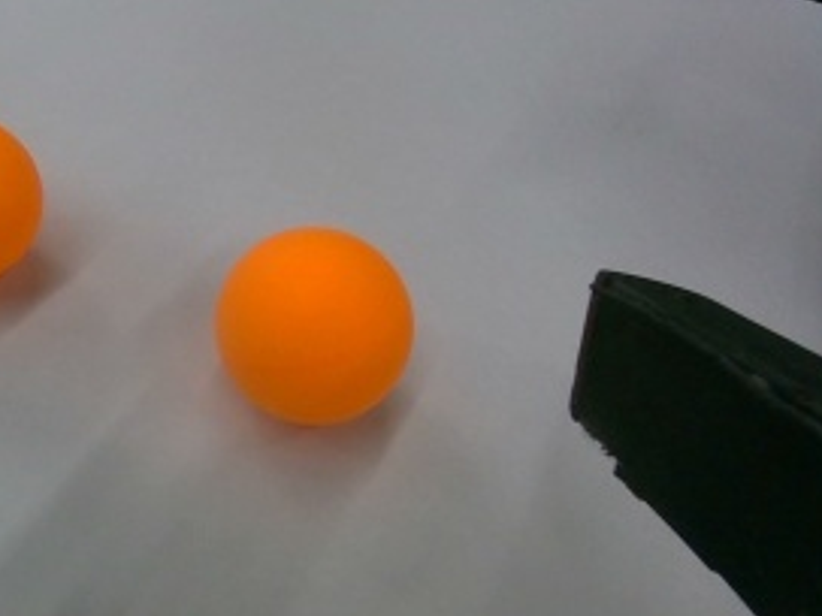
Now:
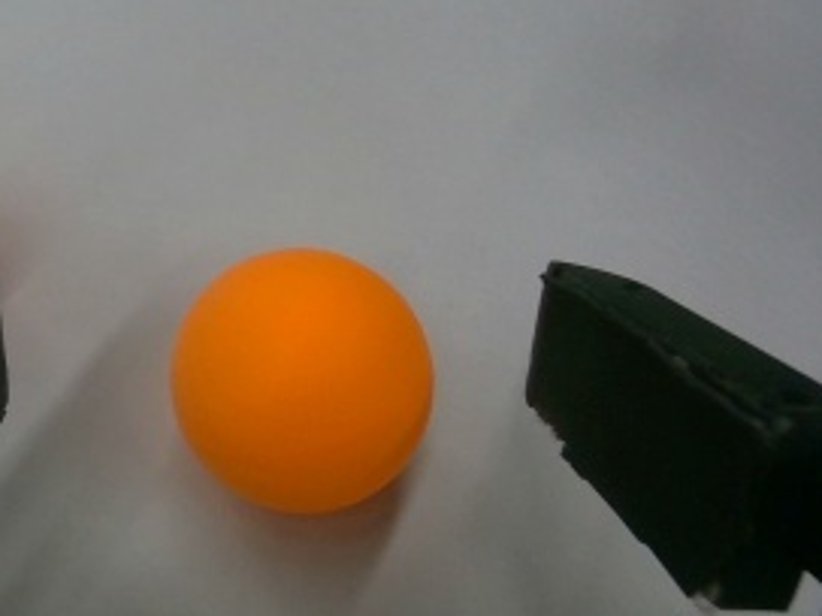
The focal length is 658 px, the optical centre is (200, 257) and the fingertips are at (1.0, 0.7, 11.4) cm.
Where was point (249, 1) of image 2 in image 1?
[282, 49]
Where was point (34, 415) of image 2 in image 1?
[96, 358]
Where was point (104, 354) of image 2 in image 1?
[156, 315]
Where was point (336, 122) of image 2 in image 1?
[350, 148]
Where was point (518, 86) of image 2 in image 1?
[500, 126]
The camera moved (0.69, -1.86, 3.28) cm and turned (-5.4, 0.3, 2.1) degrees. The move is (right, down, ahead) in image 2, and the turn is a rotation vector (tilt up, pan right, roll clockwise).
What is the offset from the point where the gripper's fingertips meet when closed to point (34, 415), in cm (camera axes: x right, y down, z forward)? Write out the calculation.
Match in image 1: (96, 358)
Lens distortion: small
Corrected for the turn = (96, 358) rotated by (5.4, -0.3, -2.1) degrees = (96, 299)
Shift in y = 299 - 415 = -116 px
Pixels from centre = 299 - 257 = 42 px
Depth = (focal length * move down - pixels from centre * move ahead) / shift = (658 * (-1.86) - 42 * 3.28) / (-116) = (-1223.88 - 137.76) / (-116) = -1361.64 / (-116) = 11.7 cm
Right of the camera = (x - centre x) * depth / focal length = (34 - 200) * 11.7 / 658 = -3.0 cm
Down from the camera = (y - centre y) * depth / focal length = (415 - 257) * 11.7 / 658 = 2.8 cm
Offset = (right, down, depth) - fingertips = (-3.0, 2.8, 11.7) - (1.0, 0.7, 11.4) = (-4.0, 2.1, 0.3) cm
Between the fingers? no
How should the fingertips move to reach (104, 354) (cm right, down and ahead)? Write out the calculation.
Match in image 1: (156, 315)
Lens distortion: small
Corrected for the turn = (156, 315) rotated by (5.4, -0.3, -2.1) degrees = (154, 254)
Shift in y = 254 - 354 = -100 px
Pixels from centre = 254 - 257 = -3 px
Depth = (focal length * move down - pixels from centre * move ahead) / shift = (658 * (-1.86) - (-3) * 3.28) / (-100) = (-1223.88 - (-9.84)) / (-100) = -1214.04 / (-100) = 12.1 cm
Right of the camera = (x - centre x) * depth / focal length = (104 - 200) * 12.1 / 658 = -1.8 cm
Down from the camera = (y - centre y) * depth / focal length = (354 - 257) * 12.1 / 658 = 1.8 cm
Offset = (right, down, depth) - fingertips = (-1.8, 1.8, 12.1) - (1.0, 0.7, 11.4) = (-2.8, 1.1, 0.7) cm
Between the fingers? maybe
